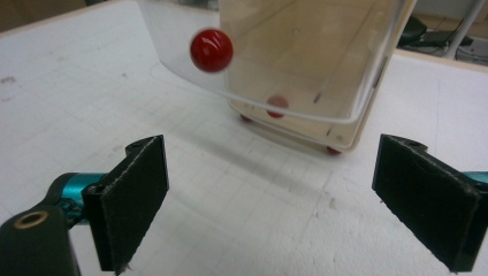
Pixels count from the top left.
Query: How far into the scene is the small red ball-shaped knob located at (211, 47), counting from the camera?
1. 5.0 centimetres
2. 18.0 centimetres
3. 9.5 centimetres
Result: 3. 9.5 centimetres
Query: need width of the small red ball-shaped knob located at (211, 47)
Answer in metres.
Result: 0.017 metres.
